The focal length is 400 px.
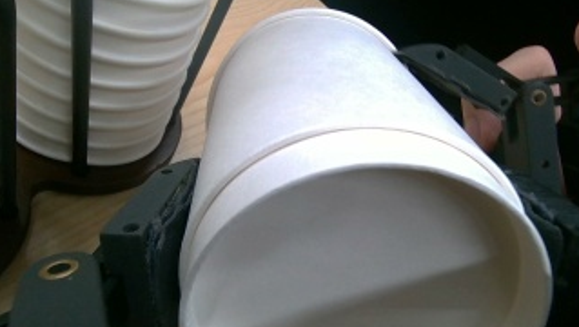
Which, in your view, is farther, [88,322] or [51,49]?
[51,49]

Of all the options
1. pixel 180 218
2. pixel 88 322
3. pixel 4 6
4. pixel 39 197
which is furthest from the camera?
pixel 39 197

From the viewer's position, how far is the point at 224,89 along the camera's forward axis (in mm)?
114

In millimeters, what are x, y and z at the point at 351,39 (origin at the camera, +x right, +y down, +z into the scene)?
(18, -36, 116)

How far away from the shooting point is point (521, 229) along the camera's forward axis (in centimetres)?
6.8

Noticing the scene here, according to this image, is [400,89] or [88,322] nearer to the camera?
[88,322]

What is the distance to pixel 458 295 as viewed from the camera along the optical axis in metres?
0.08

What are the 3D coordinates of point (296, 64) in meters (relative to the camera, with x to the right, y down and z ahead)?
(0.002, -0.023, 0.095)

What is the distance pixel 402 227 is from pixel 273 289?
2.8 centimetres

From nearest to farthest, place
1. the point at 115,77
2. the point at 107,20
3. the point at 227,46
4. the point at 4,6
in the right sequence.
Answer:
the point at 4,6 → the point at 107,20 → the point at 115,77 → the point at 227,46

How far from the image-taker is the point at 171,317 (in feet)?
0.26

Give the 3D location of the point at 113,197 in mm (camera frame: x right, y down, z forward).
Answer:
(-95, 18, 214)

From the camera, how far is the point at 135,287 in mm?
71

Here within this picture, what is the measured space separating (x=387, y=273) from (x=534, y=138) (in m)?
0.11

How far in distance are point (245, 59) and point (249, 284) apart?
0.228 ft

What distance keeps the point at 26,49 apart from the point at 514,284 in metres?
0.18

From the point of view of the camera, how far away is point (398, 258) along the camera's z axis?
0.08 metres

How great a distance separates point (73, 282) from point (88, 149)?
14.7cm

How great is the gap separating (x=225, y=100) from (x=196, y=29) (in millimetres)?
94

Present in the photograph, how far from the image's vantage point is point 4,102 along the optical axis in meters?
0.13

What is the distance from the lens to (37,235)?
0.18 meters

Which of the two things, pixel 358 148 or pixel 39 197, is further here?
pixel 39 197

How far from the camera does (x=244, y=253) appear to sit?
78mm
